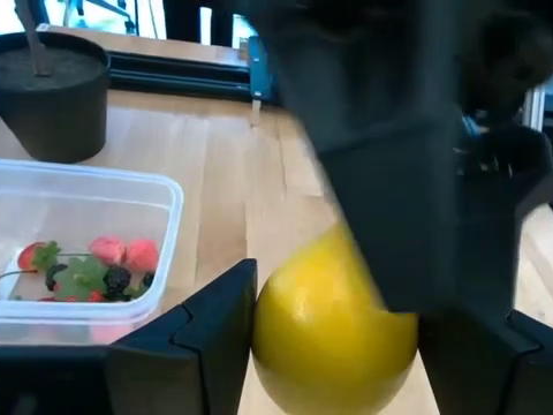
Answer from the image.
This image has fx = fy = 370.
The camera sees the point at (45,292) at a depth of 32 cm.
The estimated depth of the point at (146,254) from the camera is 33 cm.
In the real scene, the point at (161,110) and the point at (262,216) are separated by 23 cm, point to point.
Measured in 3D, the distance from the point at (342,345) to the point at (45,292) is 31 cm.
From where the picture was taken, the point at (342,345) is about 9 cm away.
